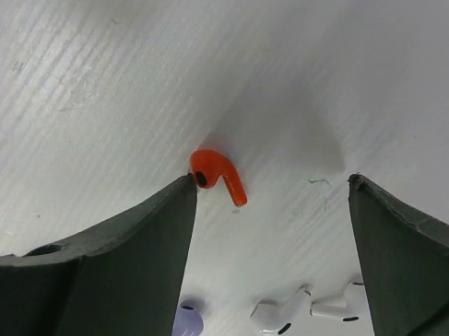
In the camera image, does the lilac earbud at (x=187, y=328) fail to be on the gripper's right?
yes

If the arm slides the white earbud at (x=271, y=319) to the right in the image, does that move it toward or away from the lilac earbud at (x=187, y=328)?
away from

